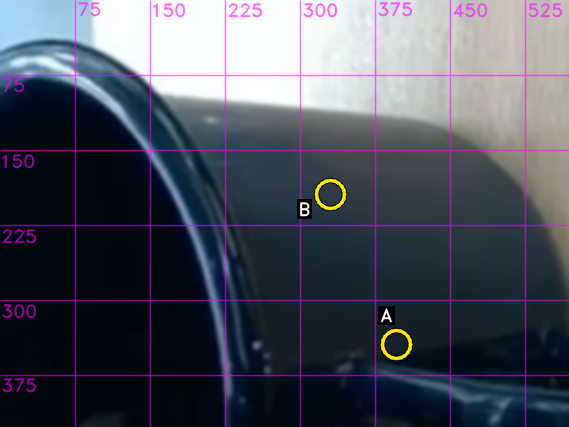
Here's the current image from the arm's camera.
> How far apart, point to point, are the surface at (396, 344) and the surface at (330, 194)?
It's about 23 millimeters.
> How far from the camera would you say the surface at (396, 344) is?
About 122 millimeters.
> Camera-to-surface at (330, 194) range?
The depth is 128 millimeters.
